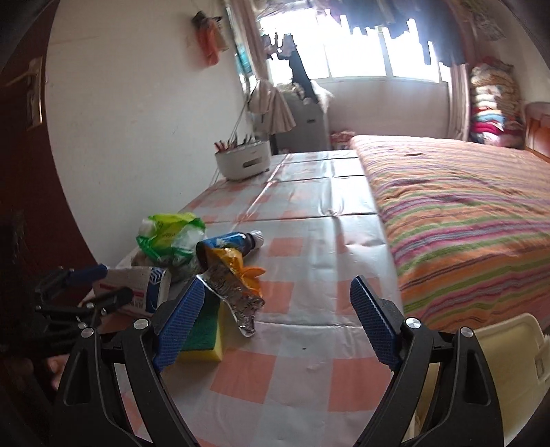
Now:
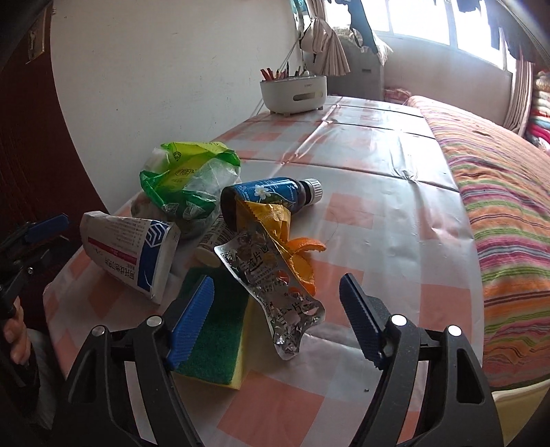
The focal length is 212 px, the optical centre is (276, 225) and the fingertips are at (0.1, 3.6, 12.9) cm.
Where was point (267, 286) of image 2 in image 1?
[230, 295]
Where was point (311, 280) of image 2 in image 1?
[258, 290]
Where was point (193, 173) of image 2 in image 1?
[175, 235]
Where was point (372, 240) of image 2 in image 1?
[300, 262]
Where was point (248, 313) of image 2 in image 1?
[221, 311]
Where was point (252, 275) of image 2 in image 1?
[220, 290]
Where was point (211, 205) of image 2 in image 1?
[190, 255]
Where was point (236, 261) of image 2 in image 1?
[210, 282]
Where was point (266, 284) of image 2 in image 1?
[229, 293]
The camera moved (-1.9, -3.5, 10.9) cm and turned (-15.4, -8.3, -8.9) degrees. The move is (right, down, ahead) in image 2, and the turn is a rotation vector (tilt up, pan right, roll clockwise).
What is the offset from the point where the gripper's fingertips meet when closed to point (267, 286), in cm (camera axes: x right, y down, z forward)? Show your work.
In image 1: (230, 295)
Lens distortion: small
With the camera's turn undone = (230, 295) rotated by (15.4, 8.3, 8.9) degrees = (258, 230)
Disparity in y = 230 - 286 = -56 px
Pixels from centre = 230 - 225 = 5 px
Depth = (focal length × move down - pixels from centre × move ahead) / disparity = (212 × (-3.5) - 5 × 10.9) / (-56) = (-742 - 54.5) / (-56) = -796.5 / (-56) = 14.2 cm
Right of the camera = (x - centre x) × depth / focal length = (267 - 276) × 14.2 / 212 = -0.6 cm
Down from the camera = (y - centre y) × depth / focal length = (286 - 225) × 14.2 / 212 = 4.1 cm
From the fingertips = (right, down, depth) - fingertips = (-0.6, 4.1, 14.2) - (0.1, 3.6, 12.9) = (-0.7, 0.5, 1.3) cm
Between the fingers? maybe
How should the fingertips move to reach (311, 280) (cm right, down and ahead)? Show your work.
In image 1: (258, 290)
Lens distortion: small
With the camera's turn undone = (258, 290) rotated by (15.4, 8.3, 8.9) degrees = (284, 230)
Disparity in y = 230 - 280 = -50 px
Pixels from centre = 230 - 225 = 5 px
Depth = (focal length × move down - pixels from centre × move ahead) / disparity = (212 × (-3.5) - 5 × 10.9) / (-50) = (-742 - 54.5) / (-50) = -796.5 / (-50) = 15.9 cm
Right of the camera ≈ 2.7 cm
Down from the camera ≈ 4.3 cm
From the fingertips = (right, down, depth) - fingertips = (2.7, 4.3, 15.9) - (0.1, 3.6, 12.9) = (2.6, 0.7, 3.0) cm
Between the fingers? no
